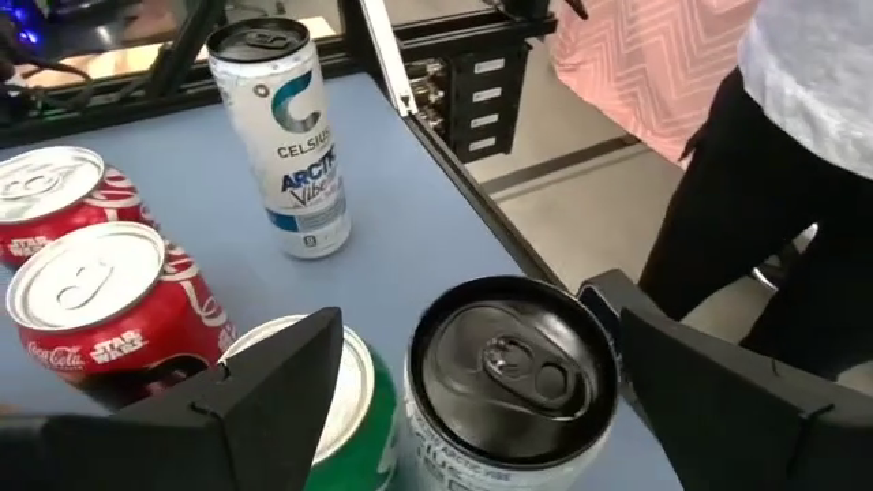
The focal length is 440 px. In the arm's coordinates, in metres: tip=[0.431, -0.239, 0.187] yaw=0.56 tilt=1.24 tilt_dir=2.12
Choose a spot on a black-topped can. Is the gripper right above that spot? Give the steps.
Black-topped can: pixel (510, 381)
Spot straight below the gripper: (478, 354)
Gap right in the image: about 0.008 m
Gap up in the image: about -0.008 m
Image right, in the arm's axes = (cos(yaw), sin(yaw)) = (cos(0.56), sin(0.56)) = (0.847, 0.531)
Image up, in the arm's axes = (-sin(yaw), cos(yaw)) = (-0.531, 0.847)
Move = gap right * image right + gap up * image up = 0.008 * (0.847, 0.531) + (-0.008) * (-0.531, 0.847) = (0.011, -0.003) m
Goal = tip + move = (0.431, -0.239) + (0.011, -0.003) = (0.442, -0.242) m
Length of the move = sqrt(0.011^2 + (-0.003)^2) = 0.011 m
Lined up (within 0.02 m)? 0.011 < 0.02, so yes
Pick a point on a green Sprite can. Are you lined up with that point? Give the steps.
Green Sprite can: pixel (356, 454)
Spot straight below the gripper: (478, 354)
Gap right in the image: about -0.035 m
Gap up in the image: about -0.004 m
Image right, in the arm's axes = (cos(yaw), sin(yaw)) = (cos(0.56), sin(0.56)) = (0.847, 0.531)
Image up, in the arm's axes = (-sin(yaw), cos(yaw)) = (-0.531, 0.847)
Move = gap right * image right + gap up * image up = -0.035 * (0.847, 0.531) + (-0.004) * (-0.531, 0.847) = (-0.028, -0.022) m
Goal = tip + move = (0.431, -0.239) + (-0.028, -0.022) = (0.403, -0.261) m
Length of the move = sqrt((-0.028)^2 + (-0.022)^2) = 0.036 m
Lined up (within 0.02 m)? 0.036 >= 0.02, so no
